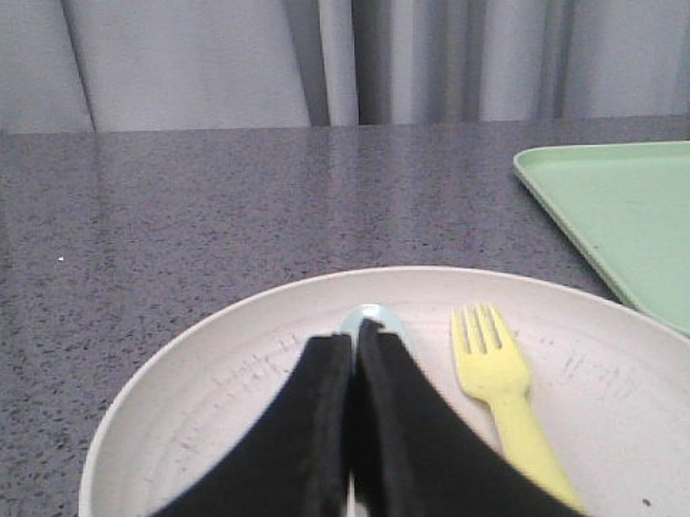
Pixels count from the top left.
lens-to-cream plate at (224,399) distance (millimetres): 261
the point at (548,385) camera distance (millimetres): 268
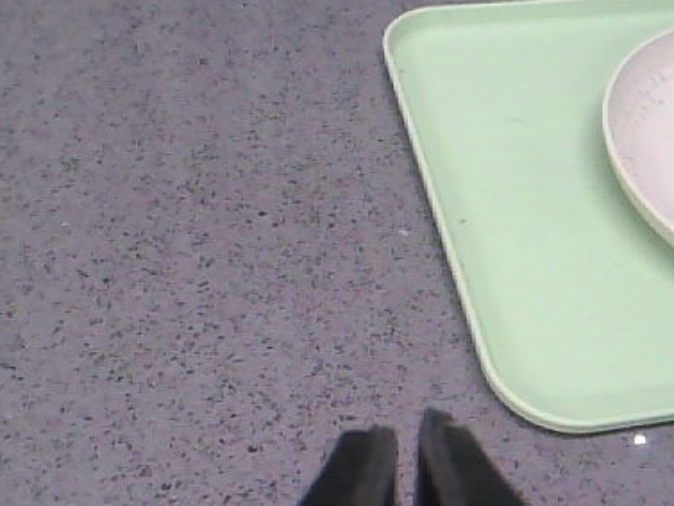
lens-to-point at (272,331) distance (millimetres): 355
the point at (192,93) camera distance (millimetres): 452
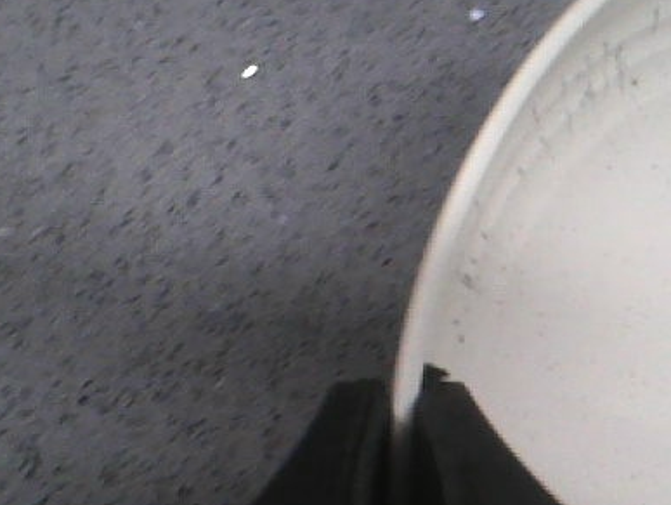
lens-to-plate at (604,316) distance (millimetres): 167
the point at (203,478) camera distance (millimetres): 243
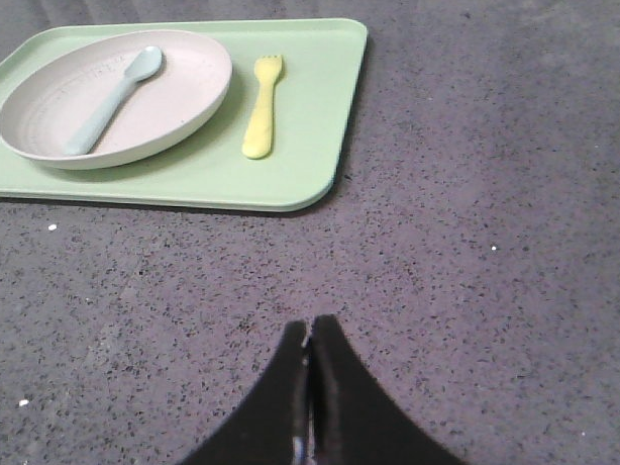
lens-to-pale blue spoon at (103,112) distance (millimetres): 421
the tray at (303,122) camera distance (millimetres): 400
